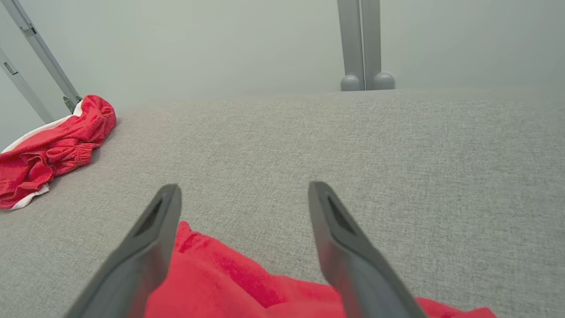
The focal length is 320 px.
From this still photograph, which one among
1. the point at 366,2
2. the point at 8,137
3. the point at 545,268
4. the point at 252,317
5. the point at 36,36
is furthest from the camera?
the point at 36,36

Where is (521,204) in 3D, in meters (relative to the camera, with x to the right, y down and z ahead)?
(0.154, 0.030, 0.230)

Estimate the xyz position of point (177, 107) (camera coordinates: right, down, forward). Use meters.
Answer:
(-0.165, -0.082, 0.496)

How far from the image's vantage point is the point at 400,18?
1.994 feet

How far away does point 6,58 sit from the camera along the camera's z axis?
2.433 ft

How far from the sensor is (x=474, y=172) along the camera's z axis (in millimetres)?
259

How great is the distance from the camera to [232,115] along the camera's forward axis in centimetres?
42.2

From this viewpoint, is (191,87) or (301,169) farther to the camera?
(191,87)

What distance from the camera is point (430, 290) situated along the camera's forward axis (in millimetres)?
197

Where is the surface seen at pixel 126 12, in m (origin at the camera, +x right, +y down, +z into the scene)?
(-0.407, -0.386, 0.802)

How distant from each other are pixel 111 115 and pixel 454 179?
0.468 meters

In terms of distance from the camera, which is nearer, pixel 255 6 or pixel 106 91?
pixel 255 6

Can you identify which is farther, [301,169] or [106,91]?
[106,91]

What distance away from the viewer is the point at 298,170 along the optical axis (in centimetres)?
29.9

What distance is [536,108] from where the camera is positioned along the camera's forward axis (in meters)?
0.310

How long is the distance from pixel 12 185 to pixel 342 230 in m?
0.457

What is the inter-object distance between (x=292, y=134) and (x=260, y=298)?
7.72 inches

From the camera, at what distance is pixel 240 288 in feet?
0.580

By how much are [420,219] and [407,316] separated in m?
0.184

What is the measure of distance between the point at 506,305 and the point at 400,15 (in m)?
0.542

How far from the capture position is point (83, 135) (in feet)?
1.372

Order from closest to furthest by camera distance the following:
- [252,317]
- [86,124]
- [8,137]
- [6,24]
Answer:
[252,317] < [86,124] < [8,137] < [6,24]

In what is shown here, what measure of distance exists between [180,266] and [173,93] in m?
0.834
